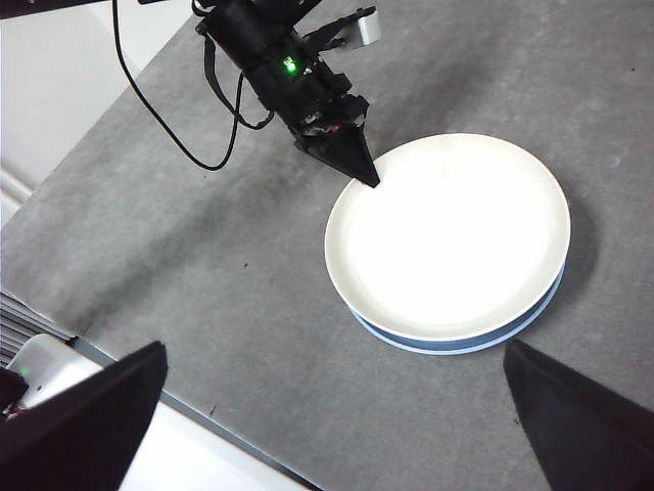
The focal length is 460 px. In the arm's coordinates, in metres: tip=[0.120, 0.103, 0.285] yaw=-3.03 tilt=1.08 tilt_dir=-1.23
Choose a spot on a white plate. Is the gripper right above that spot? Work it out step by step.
White plate: at (444, 253)
Where the gripper would land: below the image
Offset right in the image ≈ 0.006 m
Offset up in the image ≈ 0.199 m
Image right, in the arm's axes = (cos(yaw), sin(yaw)) = (cos(-3.03), sin(-3.03)) = (-0.994, -0.111)
Image up, in the arm's axes = (-sin(yaw), cos(yaw)) = (0.111, -0.994)
Move = offset right × image right + offset up × image up = 0.006 × (-0.994, -0.111) + 0.199 × (0.111, -0.994) = (0.016, -0.198) m
Goal = tip + move = (0.120, 0.103) + (0.016, -0.198) = (0.136, -0.095) m
Distance to move = √(0.016² + (-0.198)²) = 0.199 m
Lined up (within 0.02 m)? 0.199 ≥ 0.02, so no
